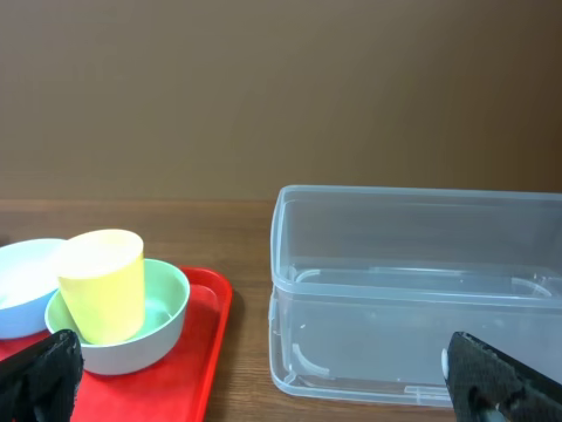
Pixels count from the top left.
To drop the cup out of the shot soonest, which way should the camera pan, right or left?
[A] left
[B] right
B
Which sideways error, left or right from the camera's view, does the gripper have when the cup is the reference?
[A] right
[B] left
A
